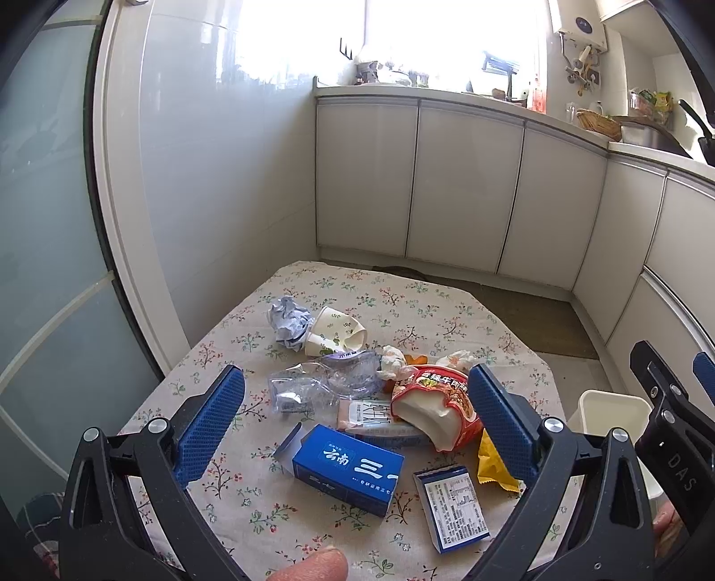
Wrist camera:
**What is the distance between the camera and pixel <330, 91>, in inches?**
about 33 in

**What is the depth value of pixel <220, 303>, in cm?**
about 66 cm

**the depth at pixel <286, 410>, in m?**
about 0.32 m

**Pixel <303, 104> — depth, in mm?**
about 815 mm

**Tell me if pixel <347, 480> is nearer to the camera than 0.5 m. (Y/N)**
Y

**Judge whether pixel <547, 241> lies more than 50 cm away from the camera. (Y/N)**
Y

